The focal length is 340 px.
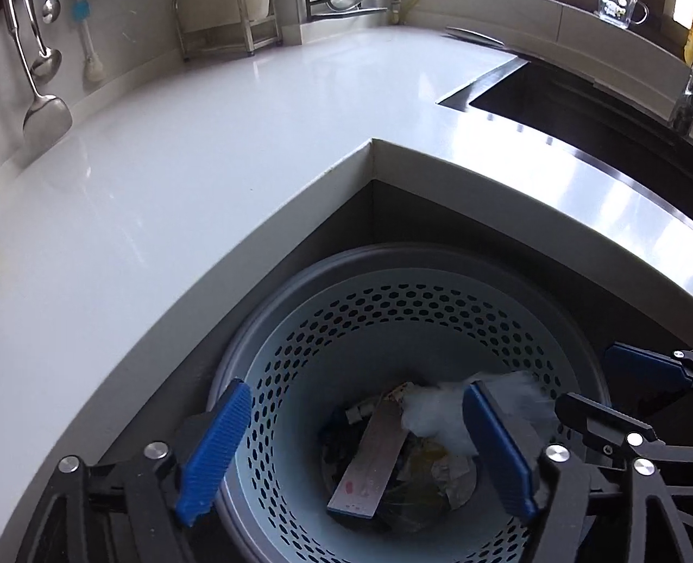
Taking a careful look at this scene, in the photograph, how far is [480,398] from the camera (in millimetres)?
93

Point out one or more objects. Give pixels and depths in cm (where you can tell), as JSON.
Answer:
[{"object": "faucet", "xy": [686, 106]}, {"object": "white counter", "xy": [151, 194], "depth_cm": 20.8}, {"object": "dark sink", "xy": [602, 113], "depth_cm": 40.7}, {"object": "metal rack", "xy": [221, 15]}]

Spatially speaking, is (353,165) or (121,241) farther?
(353,165)

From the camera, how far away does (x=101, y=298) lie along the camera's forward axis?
0.152 meters

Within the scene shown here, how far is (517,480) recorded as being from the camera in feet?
0.204

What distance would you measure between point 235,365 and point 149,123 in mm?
313

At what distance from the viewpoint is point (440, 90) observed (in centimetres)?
29.5

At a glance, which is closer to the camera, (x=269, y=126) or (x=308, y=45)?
(x=269, y=126)

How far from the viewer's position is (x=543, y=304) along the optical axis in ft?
0.706

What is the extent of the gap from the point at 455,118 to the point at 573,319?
18.9 cm

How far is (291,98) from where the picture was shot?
0.294 meters

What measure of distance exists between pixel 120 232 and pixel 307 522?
10.47 inches

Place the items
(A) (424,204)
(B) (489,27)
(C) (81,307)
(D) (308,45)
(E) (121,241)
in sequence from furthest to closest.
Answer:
(B) (489,27) → (D) (308,45) → (A) (424,204) → (E) (121,241) → (C) (81,307)

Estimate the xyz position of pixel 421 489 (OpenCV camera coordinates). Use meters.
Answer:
(0.087, 0.244, 0.329)

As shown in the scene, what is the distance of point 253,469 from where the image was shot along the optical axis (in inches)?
7.69

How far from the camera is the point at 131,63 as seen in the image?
17.85 inches

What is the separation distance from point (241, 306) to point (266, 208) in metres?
0.063

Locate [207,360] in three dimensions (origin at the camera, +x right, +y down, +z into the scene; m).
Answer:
(-0.088, 0.049, 0.193)
